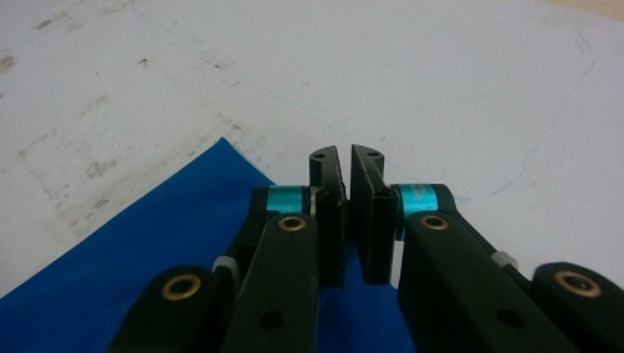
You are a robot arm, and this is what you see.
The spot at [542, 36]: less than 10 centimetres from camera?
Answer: nope
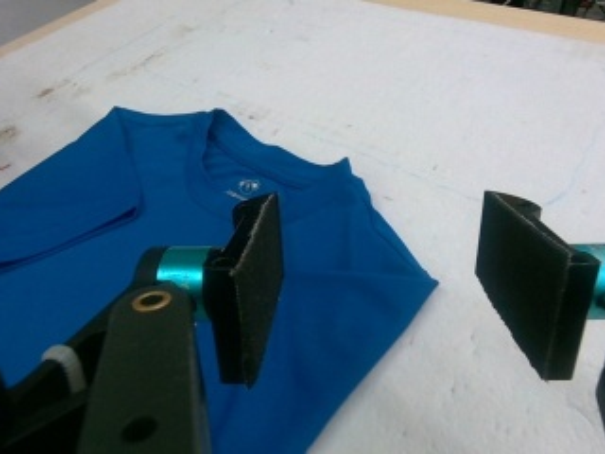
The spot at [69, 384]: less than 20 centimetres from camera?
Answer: yep
